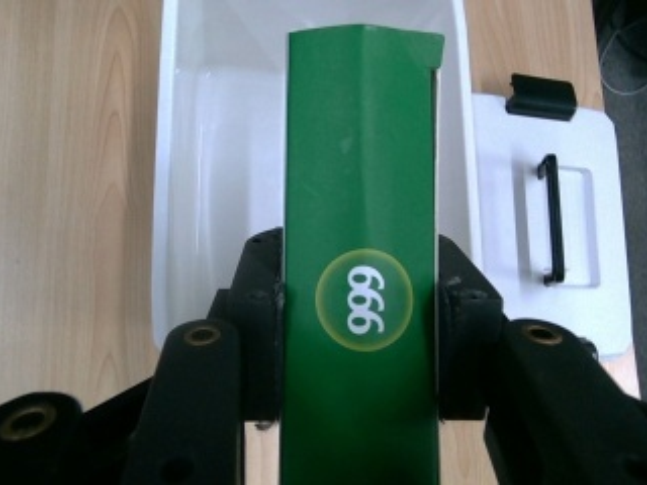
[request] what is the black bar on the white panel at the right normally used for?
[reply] gripping it to lift or pull
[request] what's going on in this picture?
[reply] a black gripper is holding a green box with 999 on it over a white bin on a wooden table, with a white panel with a black handle off to the right.
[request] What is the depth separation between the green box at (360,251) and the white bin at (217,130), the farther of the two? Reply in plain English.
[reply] Around 27 cm, I think.
